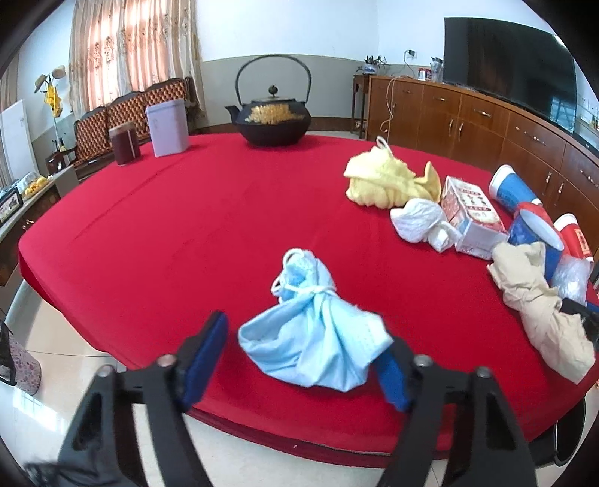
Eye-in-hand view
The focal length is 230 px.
Compare pixel x=424, y=180 with pixel x=419, y=207: which one is closer to the camera?
a. pixel x=419, y=207
b. pixel x=424, y=180
a.
Compare pixel x=136, y=201 with pixel x=218, y=113: which one is closer to the camera?
a. pixel x=218, y=113
b. pixel x=136, y=201
b.
Compare pixel x=265, y=209 with pixel x=169, y=171: which one is closer to the camera?
a. pixel x=169, y=171
b. pixel x=265, y=209
b.
Give me the direct distance from pixel x=218, y=113 to pixel x=424, y=180.
a. 2569 mm
b. 5505 mm
a.
what depth is pixel x=447, y=240 at
a. 509 mm
b. 351 mm
c. 241 mm
d. 166 mm
d.
